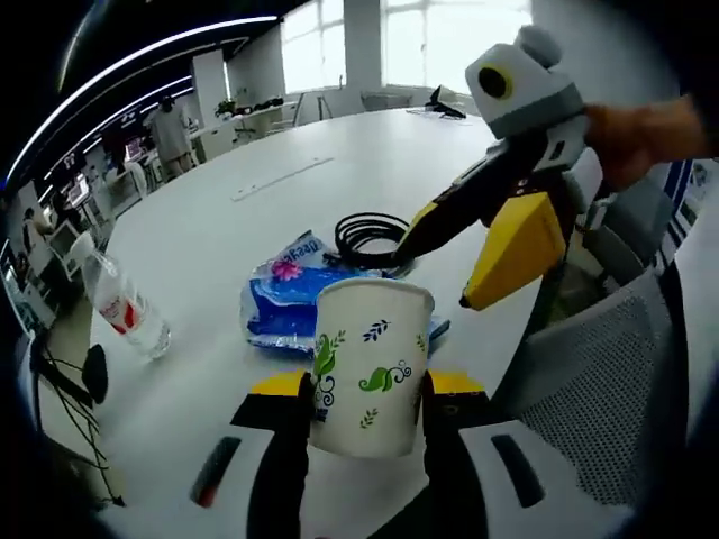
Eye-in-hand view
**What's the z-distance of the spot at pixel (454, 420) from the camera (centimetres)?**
6.5 centimetres

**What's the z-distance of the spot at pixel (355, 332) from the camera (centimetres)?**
9.8 centimetres

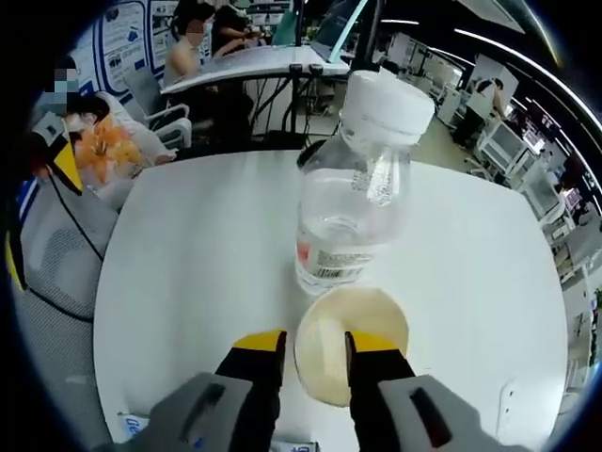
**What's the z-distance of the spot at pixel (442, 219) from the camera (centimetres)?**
26.5 centimetres

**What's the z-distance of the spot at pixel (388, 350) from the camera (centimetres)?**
7.6 centimetres

